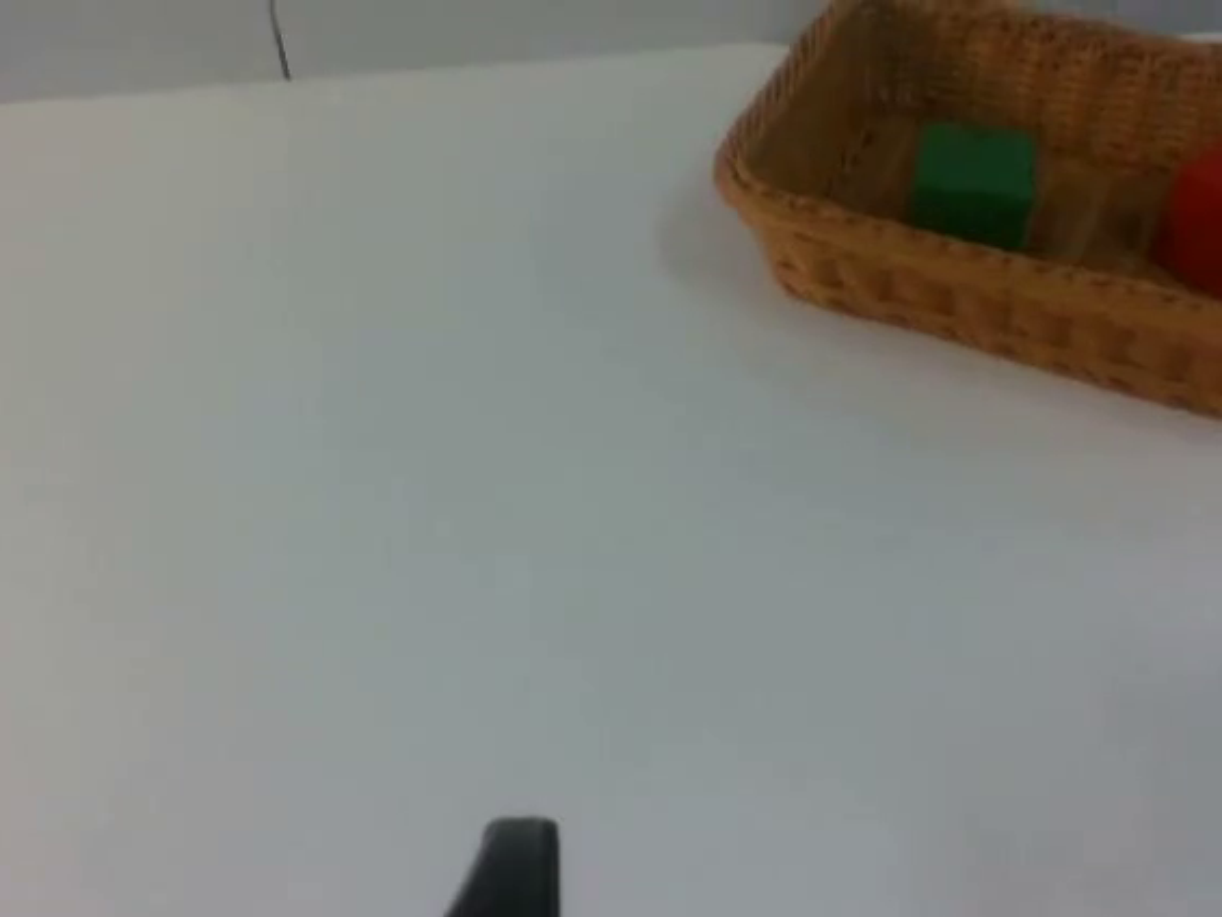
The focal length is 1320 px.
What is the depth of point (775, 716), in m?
0.463
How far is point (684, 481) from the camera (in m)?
0.537
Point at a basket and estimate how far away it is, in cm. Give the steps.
Pixel: (963, 293)
Edge pixels: (732, 128), (1177, 222)
Apparent size = √((1177 − 732)² + (222 − 128)²) = 455 px
Physical size ≈ 19.4 cm
Distance = focal length × physical size / apparent size = 1320 × 19.4 / 455 = 56.3 cm
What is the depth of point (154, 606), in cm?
50.6
